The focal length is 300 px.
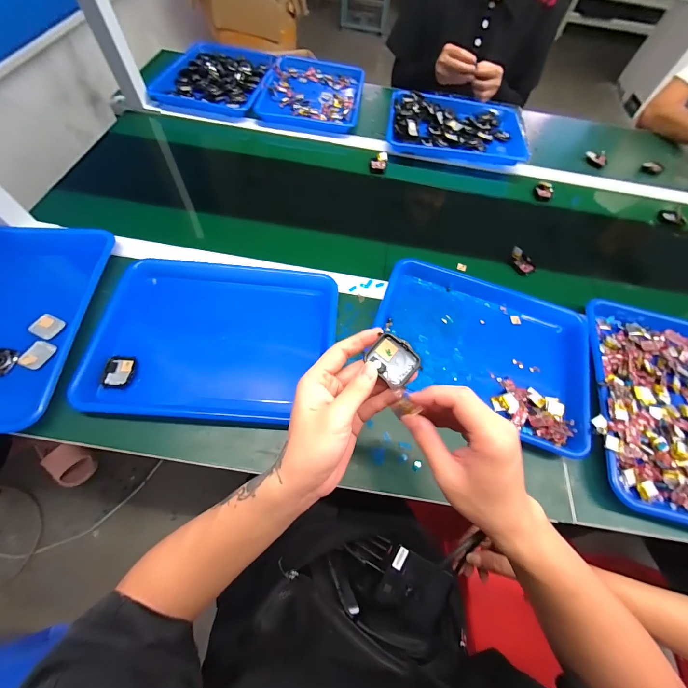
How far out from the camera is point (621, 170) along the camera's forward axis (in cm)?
101.9

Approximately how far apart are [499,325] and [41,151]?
1589 mm

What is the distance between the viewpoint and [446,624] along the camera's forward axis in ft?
1.222

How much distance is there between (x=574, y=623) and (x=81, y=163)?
3.370 ft

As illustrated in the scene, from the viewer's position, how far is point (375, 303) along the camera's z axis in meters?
0.514

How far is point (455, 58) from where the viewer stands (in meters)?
0.723

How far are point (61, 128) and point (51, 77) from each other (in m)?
0.149

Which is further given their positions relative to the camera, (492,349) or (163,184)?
(163,184)

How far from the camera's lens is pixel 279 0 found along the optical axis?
4.560 ft

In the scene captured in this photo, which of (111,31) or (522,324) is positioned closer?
(522,324)

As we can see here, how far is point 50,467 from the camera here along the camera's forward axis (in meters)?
0.933

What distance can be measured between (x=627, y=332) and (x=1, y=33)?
5.574ft

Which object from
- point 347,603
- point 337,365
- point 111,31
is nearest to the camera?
point 337,365

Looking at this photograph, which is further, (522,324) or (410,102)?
(410,102)

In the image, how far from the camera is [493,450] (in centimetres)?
22.0

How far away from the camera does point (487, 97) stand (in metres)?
0.774

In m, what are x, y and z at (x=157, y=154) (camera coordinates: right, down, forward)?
(-0.485, -0.492, 0.789)

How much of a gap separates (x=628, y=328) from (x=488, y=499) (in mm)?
499

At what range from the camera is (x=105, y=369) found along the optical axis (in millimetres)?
413

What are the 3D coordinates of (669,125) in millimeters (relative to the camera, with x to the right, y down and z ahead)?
(870, -585, 811)

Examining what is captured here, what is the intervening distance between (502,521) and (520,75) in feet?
3.701

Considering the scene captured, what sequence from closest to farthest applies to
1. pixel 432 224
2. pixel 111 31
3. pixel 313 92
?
pixel 111 31, pixel 313 92, pixel 432 224

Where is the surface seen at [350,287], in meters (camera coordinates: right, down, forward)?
(0.011, -0.097, 0.522)
